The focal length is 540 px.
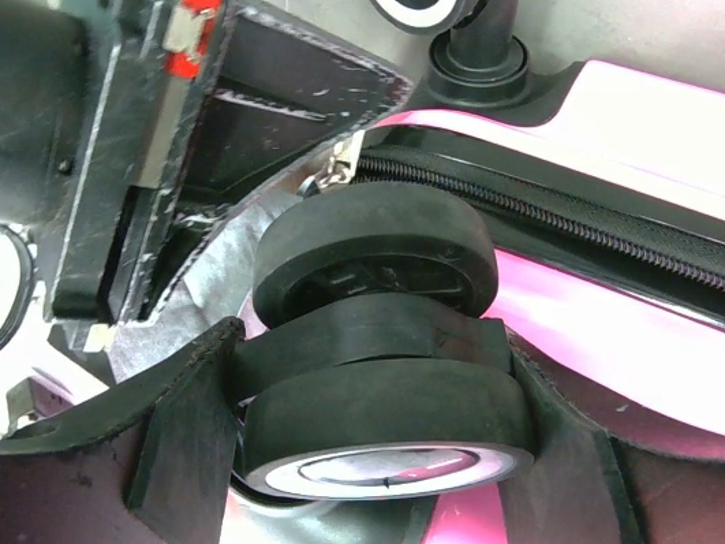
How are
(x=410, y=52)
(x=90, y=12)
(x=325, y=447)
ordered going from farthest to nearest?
(x=410, y=52)
(x=90, y=12)
(x=325, y=447)

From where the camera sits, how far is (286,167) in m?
0.179

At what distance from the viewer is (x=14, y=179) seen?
0.126m

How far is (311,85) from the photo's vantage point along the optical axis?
0.165m

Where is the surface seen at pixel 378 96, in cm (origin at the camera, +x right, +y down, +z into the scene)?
(0.5, -6.0, 18.1)

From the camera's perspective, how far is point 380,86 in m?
0.179

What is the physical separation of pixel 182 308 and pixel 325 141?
190mm

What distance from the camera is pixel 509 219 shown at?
0.213 m

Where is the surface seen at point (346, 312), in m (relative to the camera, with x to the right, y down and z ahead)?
(-0.004, 0.009, 0.115)

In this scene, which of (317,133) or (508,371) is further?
(317,133)

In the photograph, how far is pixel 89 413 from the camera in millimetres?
85

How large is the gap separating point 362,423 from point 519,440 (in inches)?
1.14

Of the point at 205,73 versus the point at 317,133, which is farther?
the point at 317,133

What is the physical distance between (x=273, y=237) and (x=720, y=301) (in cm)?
16.4

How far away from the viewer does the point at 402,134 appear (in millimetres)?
230

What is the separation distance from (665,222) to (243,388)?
16.4 centimetres

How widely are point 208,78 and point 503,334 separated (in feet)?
0.308

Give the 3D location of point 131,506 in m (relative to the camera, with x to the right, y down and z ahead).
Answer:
(-0.033, 0.033, 0.075)

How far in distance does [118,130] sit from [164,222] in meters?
0.032

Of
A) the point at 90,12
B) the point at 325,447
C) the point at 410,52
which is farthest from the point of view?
the point at 410,52

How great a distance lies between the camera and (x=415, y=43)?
0.281 m

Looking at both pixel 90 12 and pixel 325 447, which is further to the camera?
pixel 90 12

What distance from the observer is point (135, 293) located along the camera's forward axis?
0.160 metres
